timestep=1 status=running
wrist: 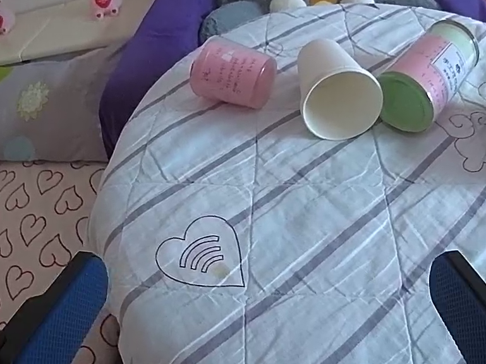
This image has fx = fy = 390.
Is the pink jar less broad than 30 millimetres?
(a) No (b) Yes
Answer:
(a) No
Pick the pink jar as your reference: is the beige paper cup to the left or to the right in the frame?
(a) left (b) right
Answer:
(b) right
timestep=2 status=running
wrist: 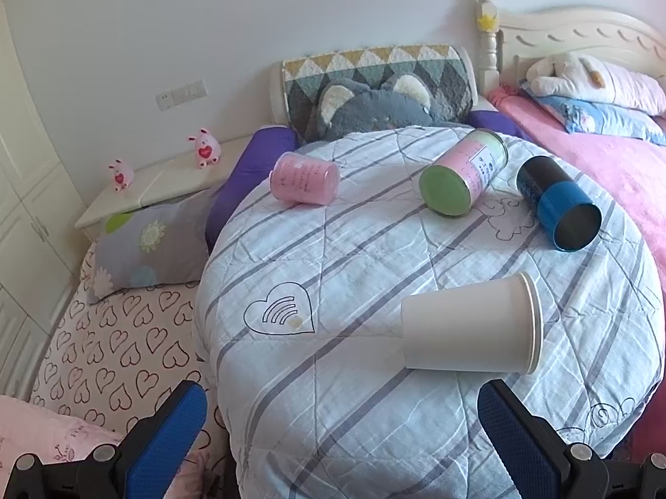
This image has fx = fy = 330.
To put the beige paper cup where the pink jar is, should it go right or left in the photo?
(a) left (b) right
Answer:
(a) left
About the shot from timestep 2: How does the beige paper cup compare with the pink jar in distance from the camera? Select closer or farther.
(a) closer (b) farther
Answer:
(a) closer
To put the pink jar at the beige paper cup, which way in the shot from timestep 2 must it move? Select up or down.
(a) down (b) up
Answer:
(a) down
